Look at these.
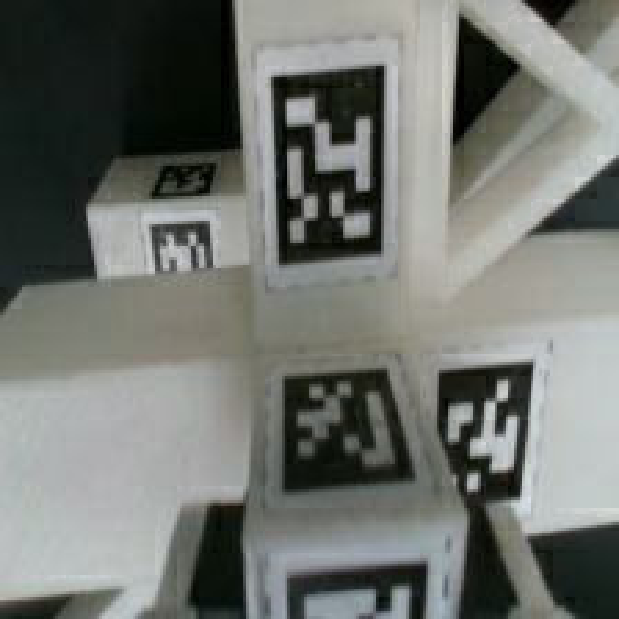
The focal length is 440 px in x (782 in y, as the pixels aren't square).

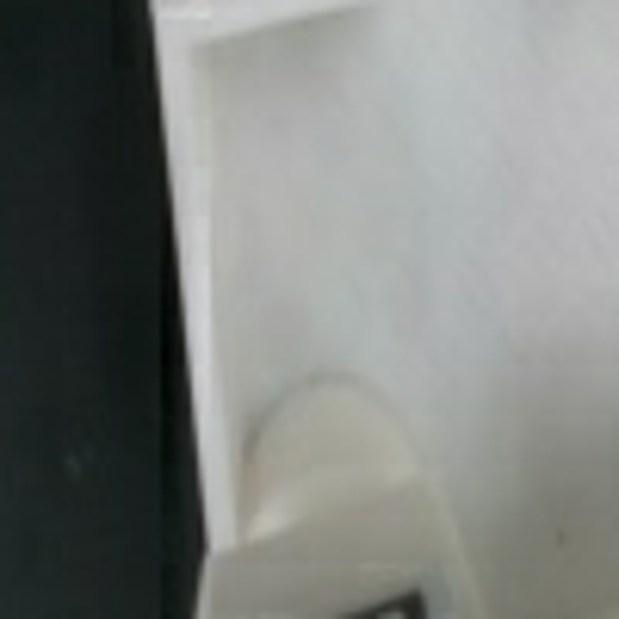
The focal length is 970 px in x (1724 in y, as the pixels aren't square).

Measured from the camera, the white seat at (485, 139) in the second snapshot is 154 mm away.
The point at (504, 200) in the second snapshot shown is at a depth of 155 mm.
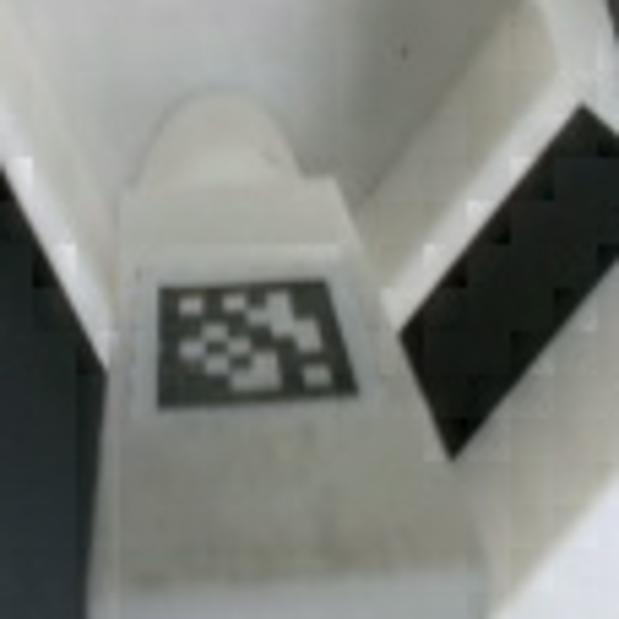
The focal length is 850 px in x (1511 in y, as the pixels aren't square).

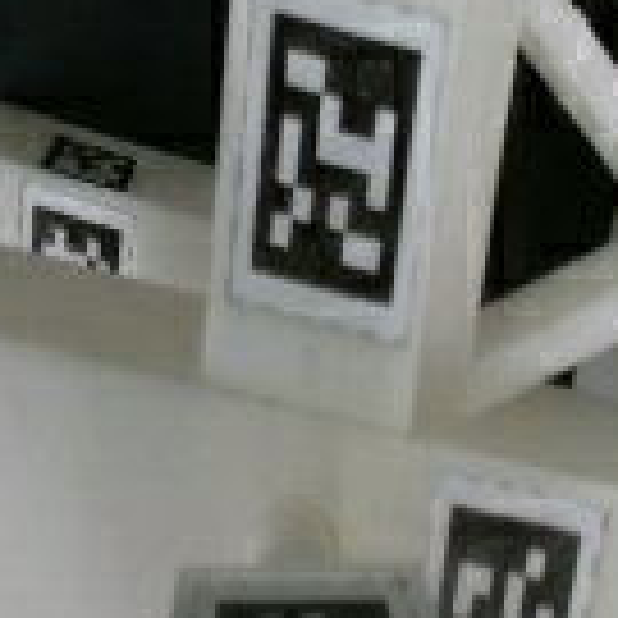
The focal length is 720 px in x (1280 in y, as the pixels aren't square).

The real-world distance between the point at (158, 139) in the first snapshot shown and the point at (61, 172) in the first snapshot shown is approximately 39 mm.
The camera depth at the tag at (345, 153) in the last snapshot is 97 mm.
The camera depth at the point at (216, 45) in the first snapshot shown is 165 mm.
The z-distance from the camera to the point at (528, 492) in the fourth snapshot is 105 mm.
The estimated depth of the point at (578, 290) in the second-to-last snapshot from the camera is 168 mm.
